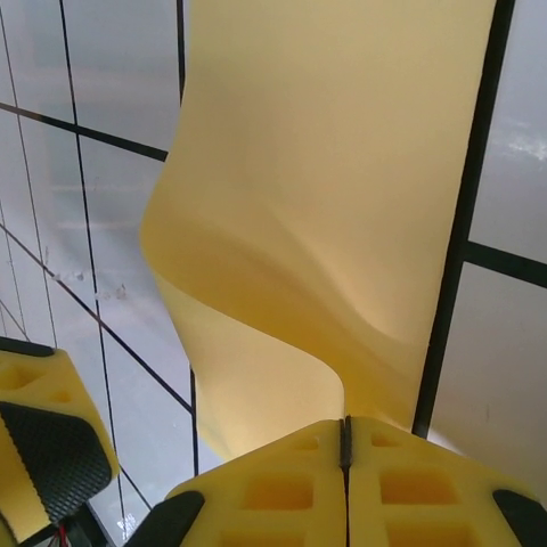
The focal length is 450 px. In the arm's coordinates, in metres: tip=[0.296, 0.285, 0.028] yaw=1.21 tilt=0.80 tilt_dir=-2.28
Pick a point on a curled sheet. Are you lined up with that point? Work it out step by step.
Curled sheet: at (300, 213)
Where the gripper would land if lowered vertically: (394, 415)
Gap right in the image ≈ -0.028 m
Gap up in the image ≈ 0.046 m
Image right, in the arm's axes = (cos(yaw), sin(yaw)) = (cos(1.21), sin(1.21)) = (0.353, 0.936)
Image up, in the arm's axes = (-sin(yaw), cos(yaw)) = (-0.936, 0.353)
Move = gap right · image right + gap up · image up = -0.028 · (0.353, 0.936) + 0.046 · (-0.936, 0.353) = (-0.053, -0.010) m
Target = tip + move = (0.296, 0.285) + (-0.053, -0.010) = (0.243, 0.275) m
Length of the move = √((-0.053)² + (-0.010)²) = 0.054 m
Lined up (within 0.02 m)? 0.054 ≥ 0.02, so no
